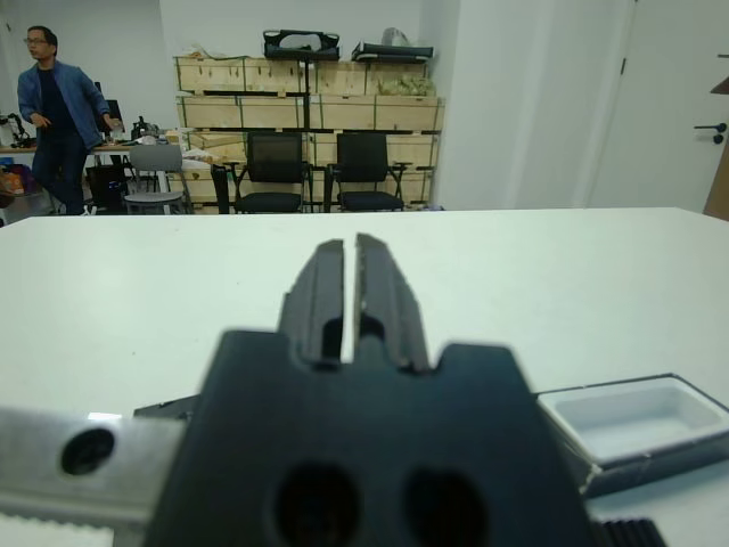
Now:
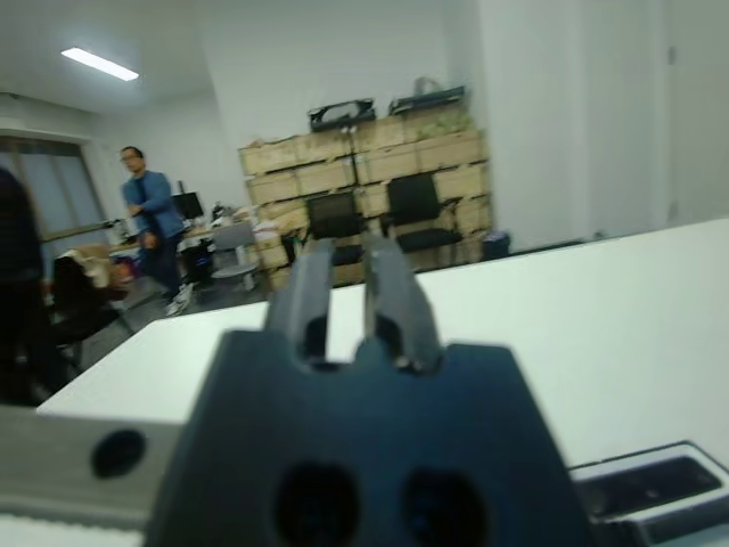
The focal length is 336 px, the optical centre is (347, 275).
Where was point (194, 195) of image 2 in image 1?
[115, 103]
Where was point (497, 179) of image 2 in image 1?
[444, 152]
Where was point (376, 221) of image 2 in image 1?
[320, 173]
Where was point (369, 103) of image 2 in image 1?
[334, 39]
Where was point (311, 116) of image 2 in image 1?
[267, 38]
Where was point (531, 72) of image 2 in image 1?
[497, 50]
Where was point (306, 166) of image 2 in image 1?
[253, 96]
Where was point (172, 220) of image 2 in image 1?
[84, 129]
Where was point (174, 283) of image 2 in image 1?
[76, 202]
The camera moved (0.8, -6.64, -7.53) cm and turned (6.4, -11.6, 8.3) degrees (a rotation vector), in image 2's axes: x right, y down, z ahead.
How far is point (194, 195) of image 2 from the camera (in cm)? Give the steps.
Same point in image 1: (115, 103)
Lens distortion: small
Corrected for the turn = (115, 103) rotated by (-6.4, 11.6, -8.3) degrees = (195, 189)
Disparity in y = 189 − 195 = -6 px, too small to triangulate
Depth ≈ 356.3 cm
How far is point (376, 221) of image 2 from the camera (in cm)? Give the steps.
Same point in image 1: (320, 173)
Lens distortion: small
Corrected for the turn = (320, 173) rotated by (-6.4, 11.6, -8.3) degrees = (376, 213)
Disparity in y = 213 − 221 = -8 px, too small to triangulate
Depth ≈ 311.0 cm
